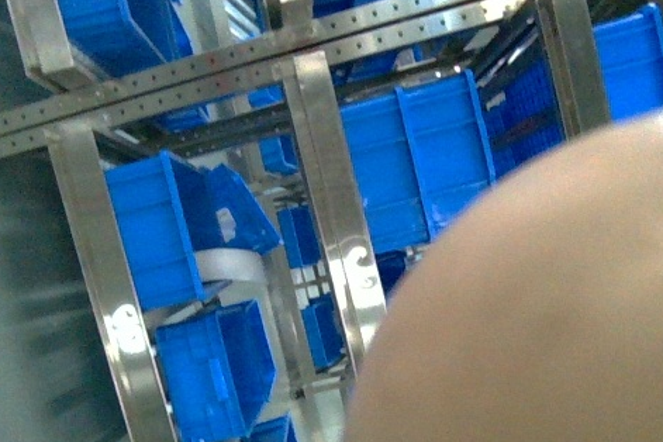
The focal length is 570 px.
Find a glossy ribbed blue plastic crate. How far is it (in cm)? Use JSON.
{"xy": [176, 209], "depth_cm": 123.6}
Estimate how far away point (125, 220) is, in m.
1.259
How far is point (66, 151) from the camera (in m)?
1.237
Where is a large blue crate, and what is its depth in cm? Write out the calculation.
Location: (214, 355)
Edges: (204, 315), (236, 436)
Size in pixels = sqrt((236 - 204)^2 + (436 - 315)^2) = 125 px
Real size ≈ 30.4 cm
Depth = focal length * real size / size in pixels = 570 * 30.4 / 125 = 138.6 cm
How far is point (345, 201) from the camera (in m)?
1.207
